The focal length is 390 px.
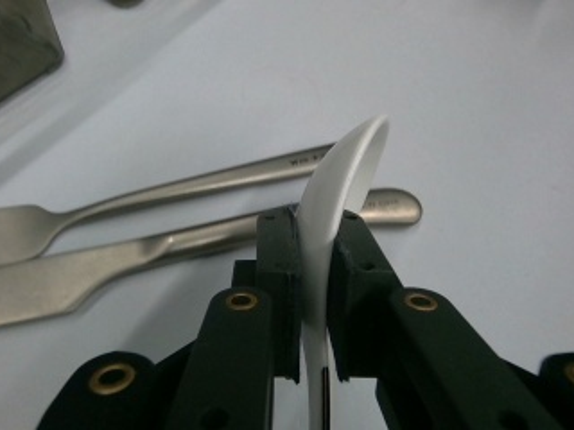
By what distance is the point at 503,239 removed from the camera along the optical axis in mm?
177

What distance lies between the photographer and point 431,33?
0.241 m

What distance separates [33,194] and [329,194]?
0.119 metres

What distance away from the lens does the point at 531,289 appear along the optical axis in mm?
167

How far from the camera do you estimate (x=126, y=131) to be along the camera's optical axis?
0.547 ft

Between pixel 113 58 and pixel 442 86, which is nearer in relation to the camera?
pixel 113 58

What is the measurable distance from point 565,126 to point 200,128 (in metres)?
0.201

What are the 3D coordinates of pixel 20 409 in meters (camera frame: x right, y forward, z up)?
(-0.080, 0.113, -0.058)

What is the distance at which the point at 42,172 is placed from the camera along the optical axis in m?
0.151

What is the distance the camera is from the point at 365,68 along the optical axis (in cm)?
21.4

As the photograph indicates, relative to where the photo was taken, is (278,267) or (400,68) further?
(400,68)

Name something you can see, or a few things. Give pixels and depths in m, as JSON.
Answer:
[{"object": "knife", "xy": [61, 283], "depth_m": 0.129}, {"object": "fork", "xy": [115, 203], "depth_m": 0.148}, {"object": "white spoon", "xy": [354, 156], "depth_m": 0.099}]

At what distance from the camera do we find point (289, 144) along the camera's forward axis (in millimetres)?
180

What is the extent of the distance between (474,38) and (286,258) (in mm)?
234

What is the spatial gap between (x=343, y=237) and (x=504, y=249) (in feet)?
0.388

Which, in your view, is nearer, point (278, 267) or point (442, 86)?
point (278, 267)

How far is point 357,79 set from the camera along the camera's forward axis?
0.209m

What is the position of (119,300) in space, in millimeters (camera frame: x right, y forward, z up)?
(-58, 133, -30)
